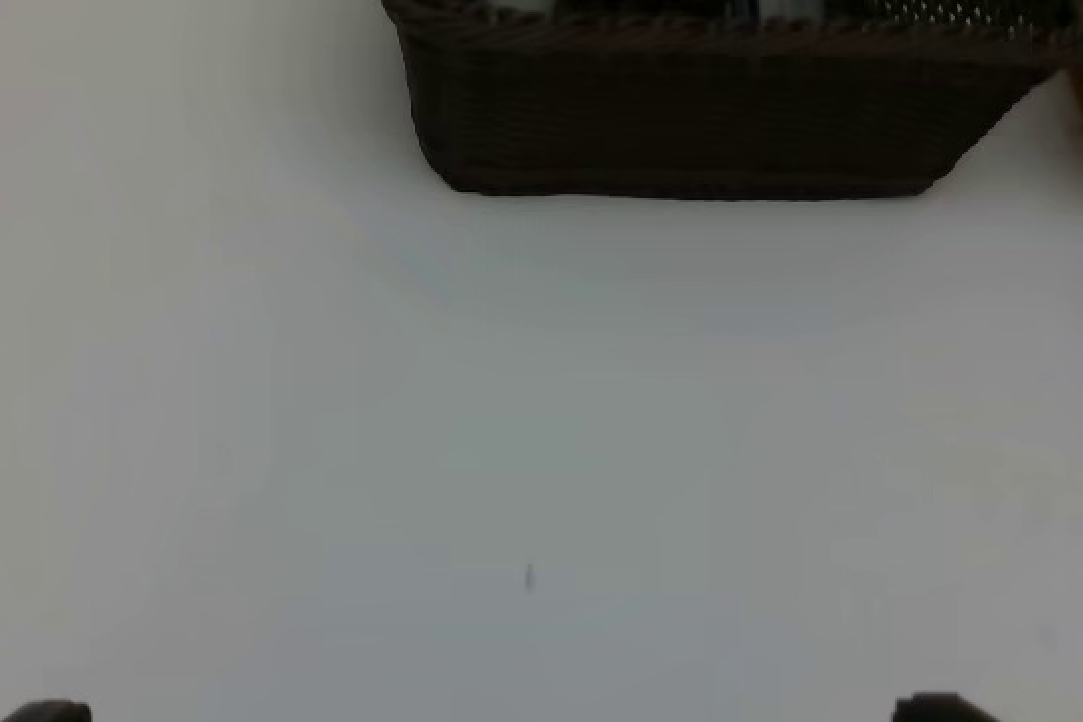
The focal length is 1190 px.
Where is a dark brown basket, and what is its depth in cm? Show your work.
Pixel: (688, 109)
Edge pixels: (408, 81), (1042, 81)
Span in the image = 1042 - 408 = 634 px
Physical span ≈ 24.7 cm
Distance from the camera = focal length · physical span / span in the image = 1190 · 24.7 / 634 = 46.4 cm
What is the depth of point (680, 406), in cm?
47.2
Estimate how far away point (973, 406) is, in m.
0.492
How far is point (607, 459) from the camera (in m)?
0.451
